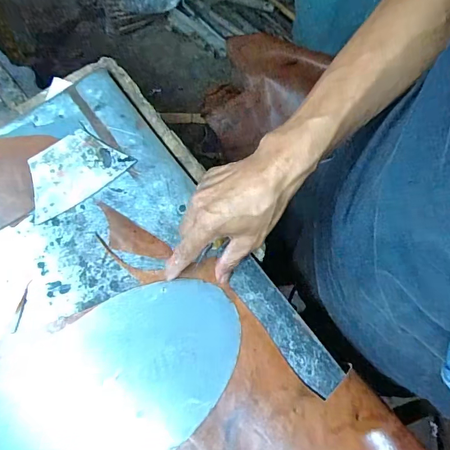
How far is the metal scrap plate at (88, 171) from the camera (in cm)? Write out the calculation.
Opposite edges: (34, 223), (135, 159)
Real size ~ 13.4 cm
Size in the image = sqrt((135 - 34)**2 + (223 - 159)**2) = 120 px
Focal length ~ 400 px
Distance = focal length * real size / size in the image = 400 * 13.4 / 120 = 44.7 cm
